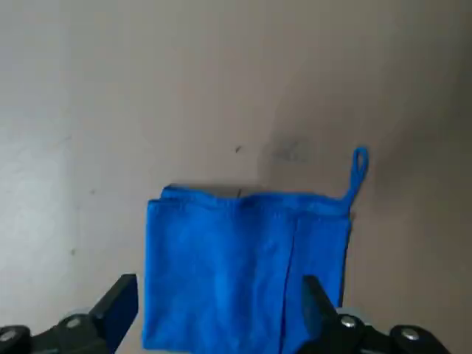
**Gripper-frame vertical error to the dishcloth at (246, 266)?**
Down by 0.029 m.

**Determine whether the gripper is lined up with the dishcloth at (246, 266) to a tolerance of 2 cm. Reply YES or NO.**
NO

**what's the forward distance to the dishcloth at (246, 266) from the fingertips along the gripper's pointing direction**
Approx. 0.081 m.

